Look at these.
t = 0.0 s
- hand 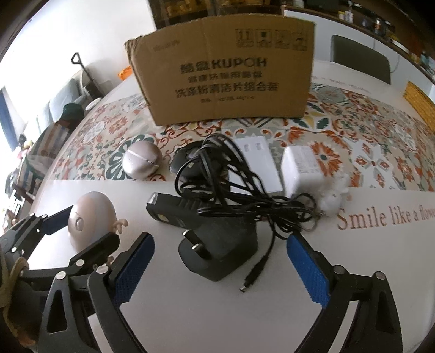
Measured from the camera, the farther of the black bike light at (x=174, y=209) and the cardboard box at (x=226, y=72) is the cardboard box.
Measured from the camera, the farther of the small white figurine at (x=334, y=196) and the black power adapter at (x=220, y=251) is the small white figurine.
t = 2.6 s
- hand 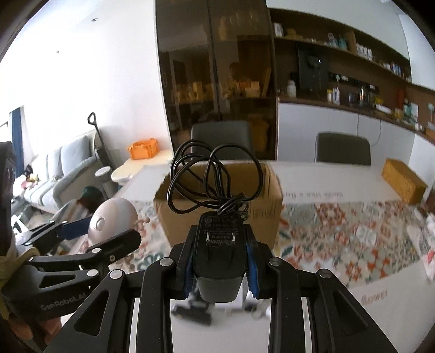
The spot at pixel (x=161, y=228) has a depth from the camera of 43 centimeters.
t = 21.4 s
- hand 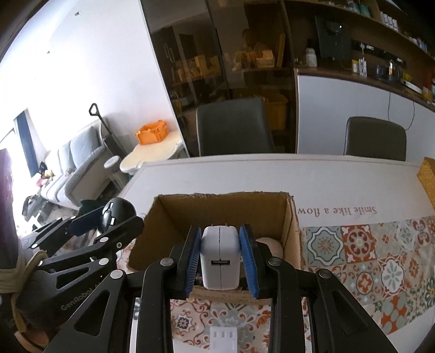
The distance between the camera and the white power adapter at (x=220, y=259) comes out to 10 centimeters.
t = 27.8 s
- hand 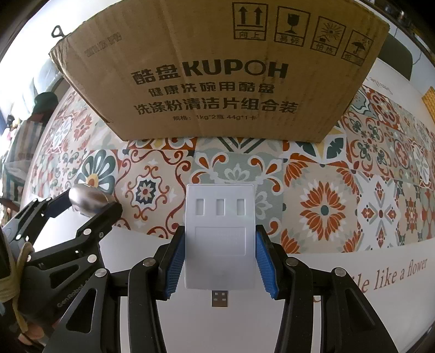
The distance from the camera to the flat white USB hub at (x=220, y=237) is 11 centimeters.
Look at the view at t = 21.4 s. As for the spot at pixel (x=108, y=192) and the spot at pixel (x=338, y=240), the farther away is the spot at pixel (x=108, y=192).
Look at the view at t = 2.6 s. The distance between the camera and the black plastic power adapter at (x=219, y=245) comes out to 9 centimeters.
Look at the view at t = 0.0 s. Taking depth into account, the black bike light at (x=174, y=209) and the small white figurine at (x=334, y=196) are 14 centimeters apart.
